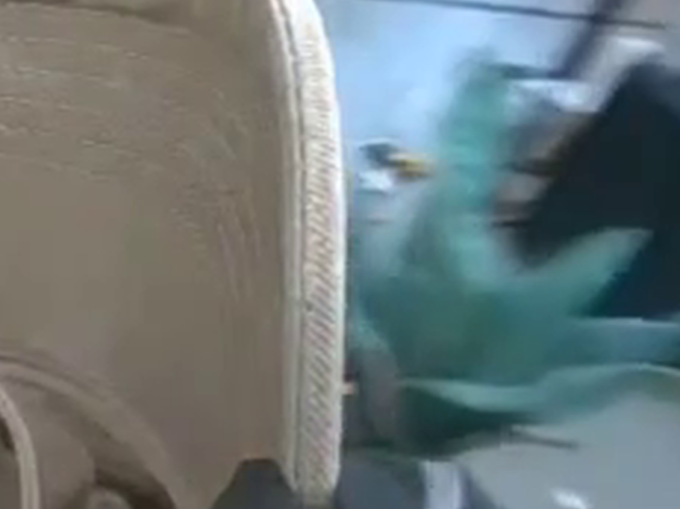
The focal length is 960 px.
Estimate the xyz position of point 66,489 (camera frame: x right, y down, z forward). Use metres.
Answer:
(-0.047, 0.040, 0.155)

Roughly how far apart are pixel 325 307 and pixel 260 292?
0.105 feet

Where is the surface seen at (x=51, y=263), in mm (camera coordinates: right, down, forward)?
(-53, 2, 170)

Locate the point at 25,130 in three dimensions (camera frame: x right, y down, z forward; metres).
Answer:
(-0.057, -0.022, 0.168)

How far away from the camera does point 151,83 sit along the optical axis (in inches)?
6.21

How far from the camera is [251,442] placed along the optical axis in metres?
0.143

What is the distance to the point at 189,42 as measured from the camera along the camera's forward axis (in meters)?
0.151

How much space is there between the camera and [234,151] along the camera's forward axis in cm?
14.7

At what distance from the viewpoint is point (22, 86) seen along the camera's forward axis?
0.544 ft

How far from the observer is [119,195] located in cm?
16.4

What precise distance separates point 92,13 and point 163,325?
54 mm

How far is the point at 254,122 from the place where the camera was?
14.2cm

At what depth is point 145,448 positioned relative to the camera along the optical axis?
6.26 inches

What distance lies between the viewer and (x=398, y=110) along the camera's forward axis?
10.246 feet
